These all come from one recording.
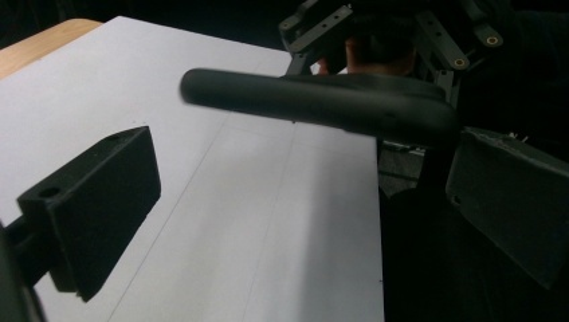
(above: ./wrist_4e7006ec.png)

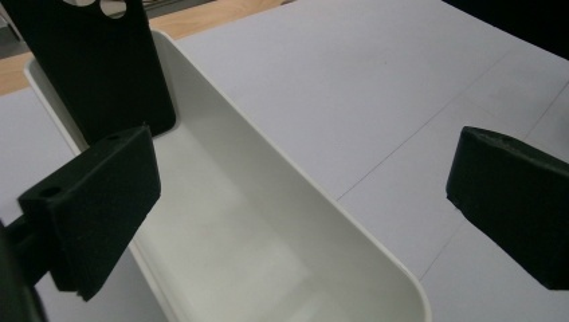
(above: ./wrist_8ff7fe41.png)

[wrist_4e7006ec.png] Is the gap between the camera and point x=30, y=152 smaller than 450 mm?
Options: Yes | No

Yes

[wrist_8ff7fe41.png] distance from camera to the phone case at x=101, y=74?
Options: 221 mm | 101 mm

221 mm

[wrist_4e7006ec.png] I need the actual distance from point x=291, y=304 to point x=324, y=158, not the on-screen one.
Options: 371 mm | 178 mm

178 mm

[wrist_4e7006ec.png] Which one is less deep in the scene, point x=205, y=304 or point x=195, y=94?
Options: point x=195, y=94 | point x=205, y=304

point x=195, y=94

